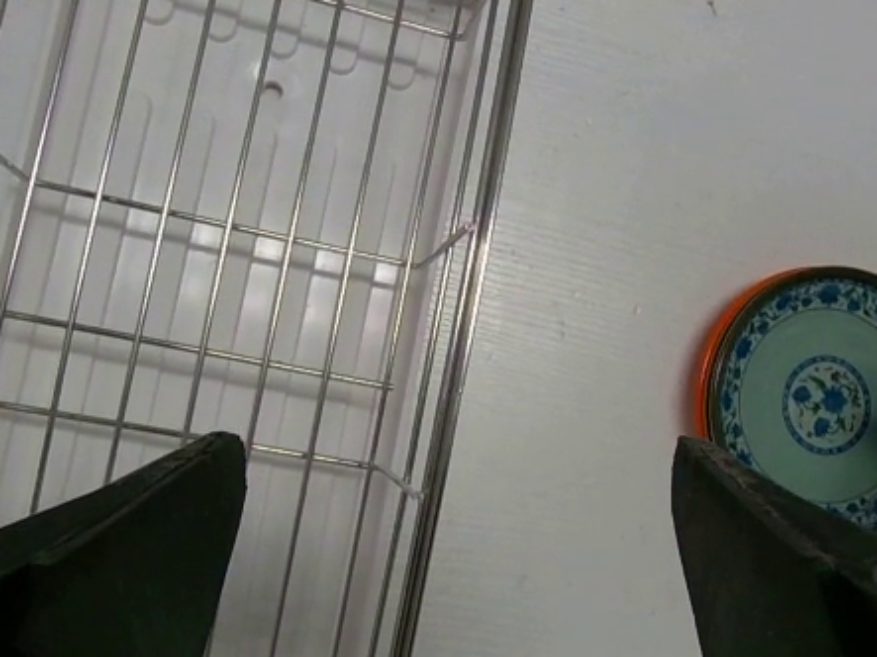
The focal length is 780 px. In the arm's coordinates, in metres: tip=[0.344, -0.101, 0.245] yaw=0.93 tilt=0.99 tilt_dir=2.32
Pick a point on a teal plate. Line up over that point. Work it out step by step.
Teal plate: at (834, 359)
Going straight down, the gripper lands at: (346, 436)
Gap right in the image ≈ 0.257 m
Gap up in the image ≈ 0.042 m
Image right, in the arm's axes = (cos(yaw), sin(yaw)) = (cos(0.93), sin(0.93)) = (0.598, 0.802)
Image up, in the arm's axes = (-sin(yaw), cos(yaw)) = (-0.802, 0.598)
Move = gap right * image right + gap up * image up = 0.257 * (0.598, 0.802) + 0.042 * (-0.802, 0.598) = (0.120, 0.231) m
Goal = tip + move = (0.344, -0.101) + (0.120, 0.231) = (0.464, 0.130) m
Distance to move = sqrt(0.120^2 + 0.231^2) = 0.260 m
Lined up before the move (within 0.02 m)? 0.260 >= 0.02, so no
